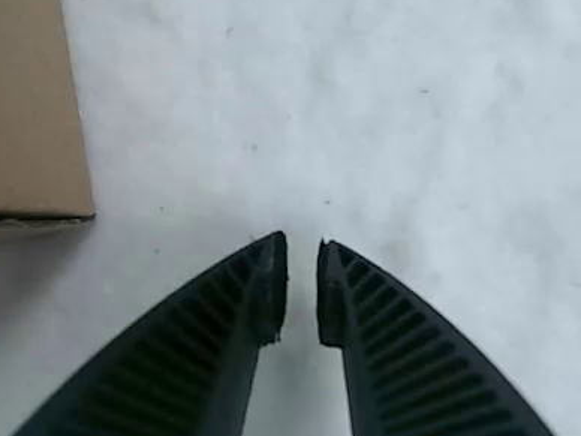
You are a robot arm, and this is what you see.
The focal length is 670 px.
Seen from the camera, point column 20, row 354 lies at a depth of 6.9 in.
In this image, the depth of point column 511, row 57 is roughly 6.7 in.
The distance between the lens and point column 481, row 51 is 6.8 in.
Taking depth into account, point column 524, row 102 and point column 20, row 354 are 5.6 in apart.
